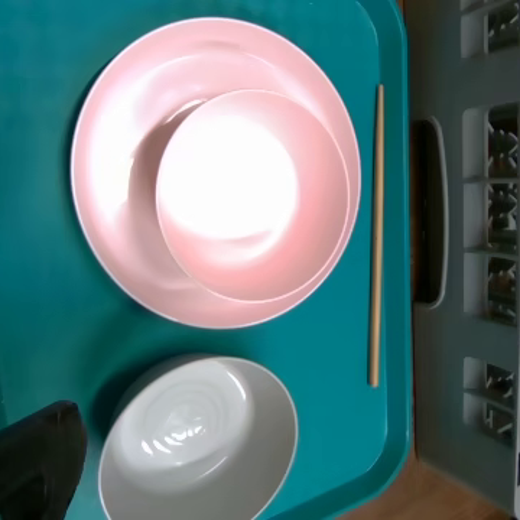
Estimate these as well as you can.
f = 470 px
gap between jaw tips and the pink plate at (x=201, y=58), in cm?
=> approx 24.9cm
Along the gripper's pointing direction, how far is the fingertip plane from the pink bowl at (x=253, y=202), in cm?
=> Close to 22.6cm.
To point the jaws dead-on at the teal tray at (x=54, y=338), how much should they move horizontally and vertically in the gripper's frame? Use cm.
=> Shift 14.6cm to the left and 8.5cm down.
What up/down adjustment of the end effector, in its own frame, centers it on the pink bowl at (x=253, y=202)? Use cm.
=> Shift 3.0cm down.
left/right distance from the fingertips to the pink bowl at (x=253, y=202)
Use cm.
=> Approximately 3.8cm to the left.
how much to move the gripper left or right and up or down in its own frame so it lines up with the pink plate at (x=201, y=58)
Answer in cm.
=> Go 6.5cm to the left and 5.8cm up.
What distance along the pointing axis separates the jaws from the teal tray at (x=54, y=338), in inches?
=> 5.8in ahead.
